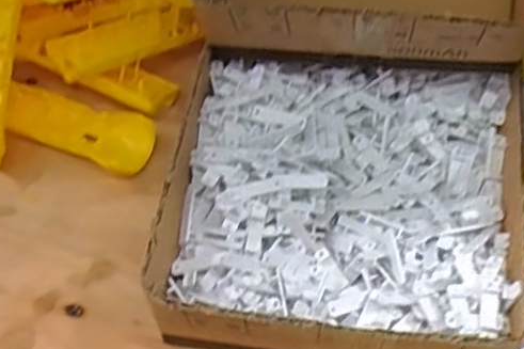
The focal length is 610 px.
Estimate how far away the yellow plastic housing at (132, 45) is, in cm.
51.7
